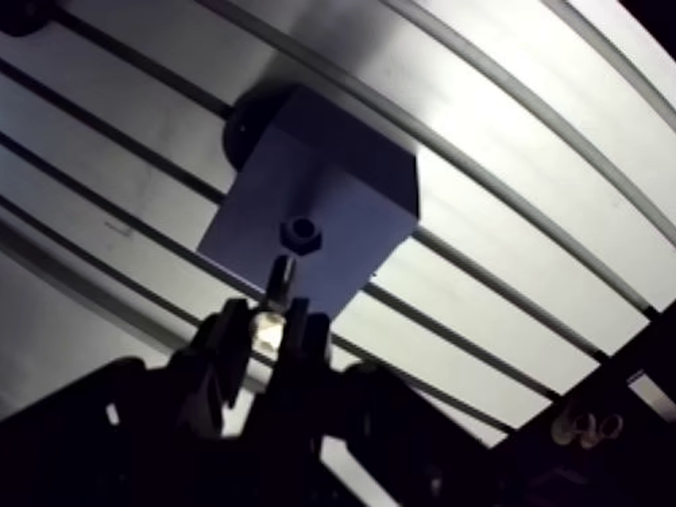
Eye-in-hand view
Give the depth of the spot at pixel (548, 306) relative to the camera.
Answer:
12.4 in.
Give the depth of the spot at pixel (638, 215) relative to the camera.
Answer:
10.7 in.
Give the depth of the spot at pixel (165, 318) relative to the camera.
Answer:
14.3 in.
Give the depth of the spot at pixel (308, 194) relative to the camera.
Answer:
8.4 in.
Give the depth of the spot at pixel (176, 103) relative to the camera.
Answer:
10.7 in.
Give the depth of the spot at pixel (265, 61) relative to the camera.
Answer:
10.0 in.
